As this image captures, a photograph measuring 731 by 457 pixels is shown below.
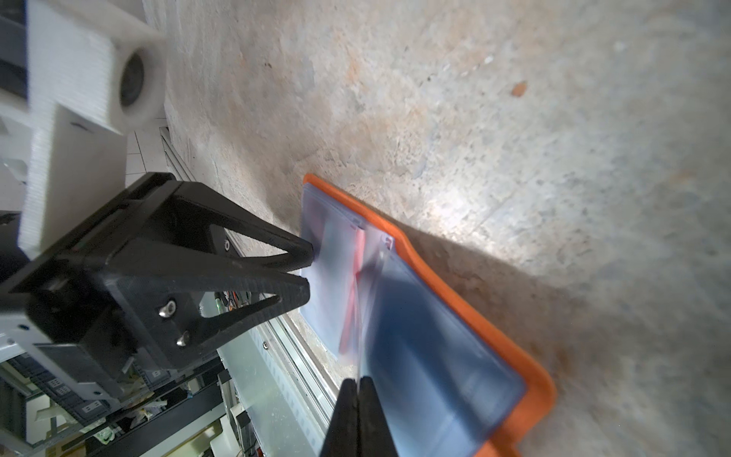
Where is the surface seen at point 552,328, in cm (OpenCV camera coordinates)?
(6.3, 2.4, 8.0)

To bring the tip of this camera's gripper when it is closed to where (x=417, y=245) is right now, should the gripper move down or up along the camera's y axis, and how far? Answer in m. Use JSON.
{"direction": "up", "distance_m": 0.051}

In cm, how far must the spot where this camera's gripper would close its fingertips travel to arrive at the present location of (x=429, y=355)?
3.3

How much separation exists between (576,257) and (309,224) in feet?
0.42

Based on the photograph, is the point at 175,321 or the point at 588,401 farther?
the point at 175,321

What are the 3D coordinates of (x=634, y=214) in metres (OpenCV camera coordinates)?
(0.067, -0.007, 0.061)

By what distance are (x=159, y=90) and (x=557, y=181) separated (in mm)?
140

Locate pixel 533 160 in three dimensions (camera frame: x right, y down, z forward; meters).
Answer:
(0.051, -0.023, 0.072)

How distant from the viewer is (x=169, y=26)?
0.28m

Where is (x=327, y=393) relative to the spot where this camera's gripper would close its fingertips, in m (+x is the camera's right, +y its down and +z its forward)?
(-0.021, 0.070, 0.131)

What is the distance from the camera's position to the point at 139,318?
0.11 m

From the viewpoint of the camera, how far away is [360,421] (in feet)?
0.24

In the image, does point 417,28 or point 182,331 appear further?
point 182,331

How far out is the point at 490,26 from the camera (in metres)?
0.07

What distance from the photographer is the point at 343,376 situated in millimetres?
197

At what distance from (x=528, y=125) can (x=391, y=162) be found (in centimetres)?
5.0

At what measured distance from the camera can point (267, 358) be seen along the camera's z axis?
12.97 inches

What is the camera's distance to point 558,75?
64mm

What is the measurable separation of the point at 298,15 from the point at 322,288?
13.8cm

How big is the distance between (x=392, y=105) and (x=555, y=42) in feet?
0.17

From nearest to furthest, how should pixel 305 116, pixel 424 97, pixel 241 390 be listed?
pixel 424 97
pixel 305 116
pixel 241 390

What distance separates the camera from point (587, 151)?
0.06m

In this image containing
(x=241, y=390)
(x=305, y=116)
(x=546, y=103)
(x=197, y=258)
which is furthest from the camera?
(x=241, y=390)

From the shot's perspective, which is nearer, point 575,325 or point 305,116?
point 575,325

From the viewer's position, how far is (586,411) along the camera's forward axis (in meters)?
0.08

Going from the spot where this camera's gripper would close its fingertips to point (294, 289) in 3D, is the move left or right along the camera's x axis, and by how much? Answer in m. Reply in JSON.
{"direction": "left", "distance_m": 0.029}

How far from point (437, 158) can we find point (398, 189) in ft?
0.07
